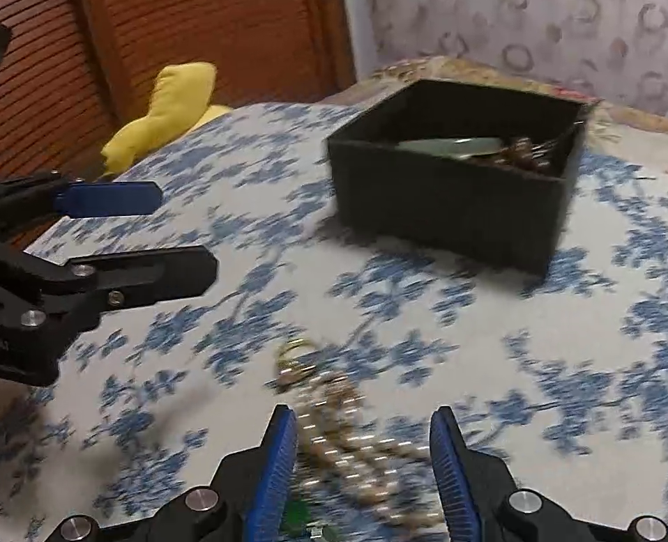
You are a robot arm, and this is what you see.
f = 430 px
lens-to-pixel (216, 97) distance (inches): 40.1
nearest pick (pixel (325, 217), the black jewelry box at (456, 206)): black jewelry box at (456, 206)
estimated depth of pixel (632, 95) (inches): 59.0
